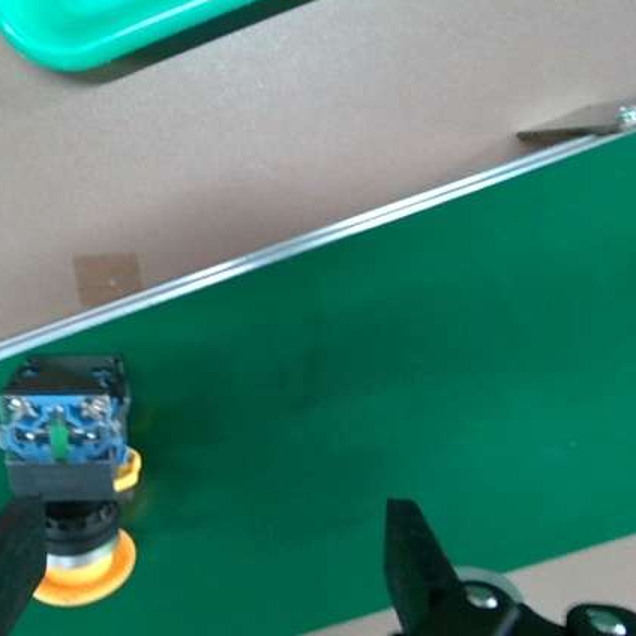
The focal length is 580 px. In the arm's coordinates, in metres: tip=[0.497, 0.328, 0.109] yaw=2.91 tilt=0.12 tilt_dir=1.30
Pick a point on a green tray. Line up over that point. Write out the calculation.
Green tray: pixel (77, 3)
Spot straight below the gripper: (227, 441)
Offset right in the image ≈ -0.058 m
Offset up in the image ≈ 0.160 m
Image right, in the arm's axes = (cos(yaw), sin(yaw)) = (cos(2.91), sin(2.91)) = (-0.973, 0.230)
Image up, in the arm's axes = (-sin(yaw), cos(yaw)) = (-0.230, -0.973)
Move = offset right · image right + offset up · image up = -0.058 · (-0.973, 0.230) + 0.160 · (-0.230, -0.973) = (0.020, -0.169) m
Target = tip + move = (0.497, 0.328) + (0.020, -0.169) = (0.517, 0.159) m
Distance to move = √(0.020² + (-0.169)²) = 0.170 m
Already lined up (within 0.02 m)? 0.170 ≥ 0.02, so no
